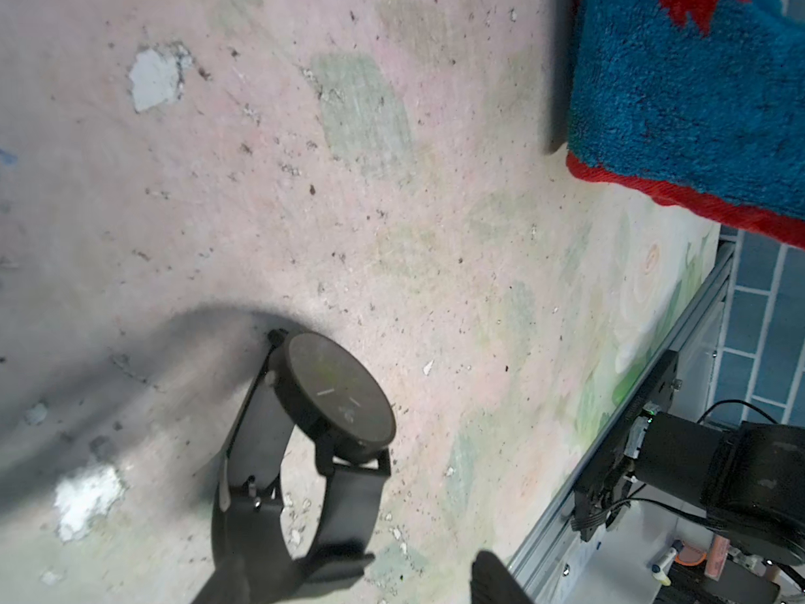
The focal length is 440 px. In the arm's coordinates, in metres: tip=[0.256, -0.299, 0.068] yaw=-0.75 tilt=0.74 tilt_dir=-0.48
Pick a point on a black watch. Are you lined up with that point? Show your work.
Black watch: at (315, 390)
Where the gripper would land, going straight down: (323, 524)
Gap right in the image ≈ 0.008 m
Gap up in the image ≈ 0.025 m
Image right, in the arm's axes = (cos(yaw), sin(yaw)) = (cos(-0.75), sin(-0.75)) = (0.732, -0.682)
Image up, in the arm's axes = (-sin(yaw), cos(yaw)) = (0.682, 0.732)
Move = gap right * image right + gap up * image up = 0.008 * (0.732, -0.682) + 0.025 * (0.682, 0.732) = (0.023, 0.013) m
Target = tip + move = (0.256, -0.299) + (0.023, 0.013) = (0.279, -0.286) m
Distance to move = sqrt(0.023^2 + 0.013^2) = 0.026 m
Lined up (within 0.02 m)? 0.026 >= 0.02, so no
